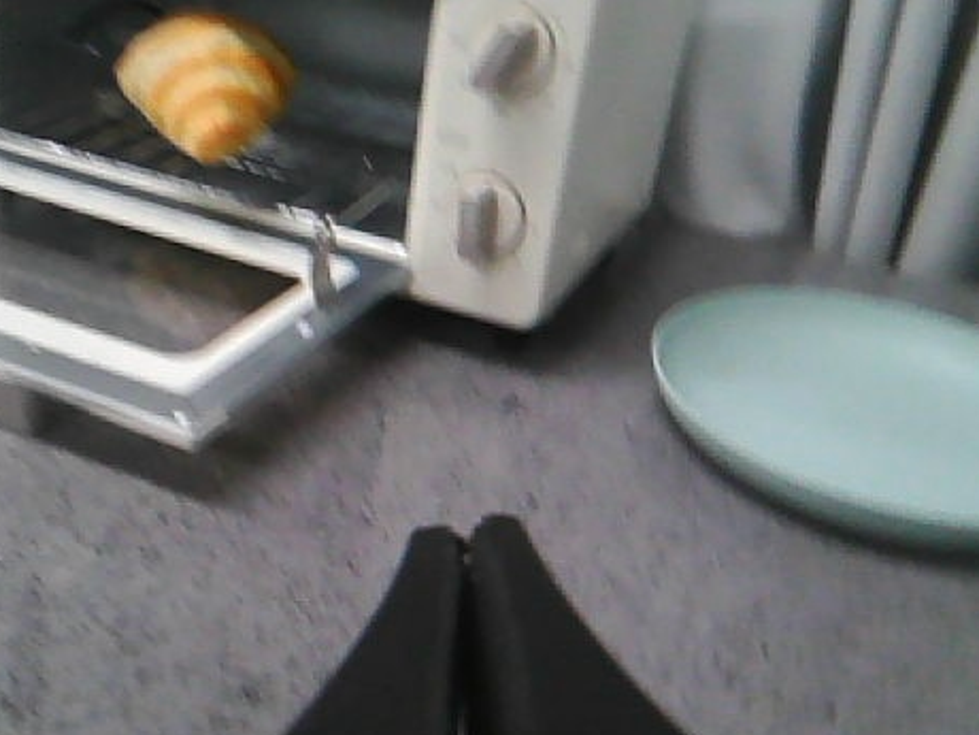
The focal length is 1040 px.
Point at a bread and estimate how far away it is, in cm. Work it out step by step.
Pixel: (211, 82)
Edges: (156, 126), (254, 28)
Span in pixels = √((254 - 156)² + (126 - 28)²) = 139 px
Physical span ≈ 7.1 cm
Distance from the camera = focal length · physical span / span in pixels = 1040 · 7.1 / 139 = 53.1 cm
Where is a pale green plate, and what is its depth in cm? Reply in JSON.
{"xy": [897, 422], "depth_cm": 47.7}
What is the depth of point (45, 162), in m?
0.553
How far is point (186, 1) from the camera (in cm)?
68.2
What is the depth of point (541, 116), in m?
0.435
